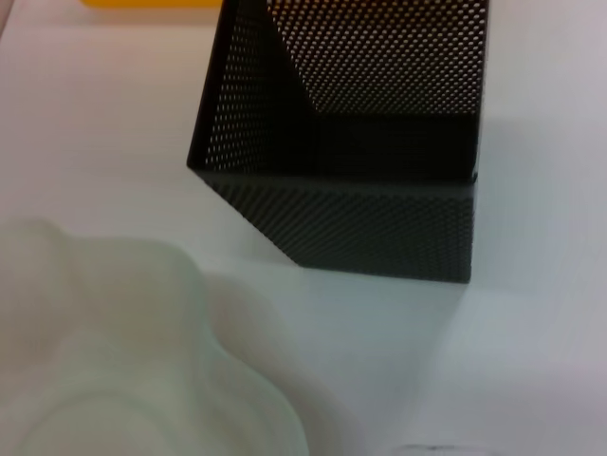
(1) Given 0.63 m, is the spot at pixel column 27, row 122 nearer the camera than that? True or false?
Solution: true
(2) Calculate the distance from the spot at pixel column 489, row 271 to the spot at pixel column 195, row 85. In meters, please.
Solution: 0.172 m
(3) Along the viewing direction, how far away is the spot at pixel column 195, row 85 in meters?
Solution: 0.299 m
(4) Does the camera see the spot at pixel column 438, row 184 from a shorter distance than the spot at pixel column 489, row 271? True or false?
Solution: true
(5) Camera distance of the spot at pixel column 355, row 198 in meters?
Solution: 0.152 m
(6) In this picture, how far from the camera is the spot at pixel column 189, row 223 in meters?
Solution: 0.276 m
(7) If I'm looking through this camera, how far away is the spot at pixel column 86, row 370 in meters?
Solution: 0.268 m
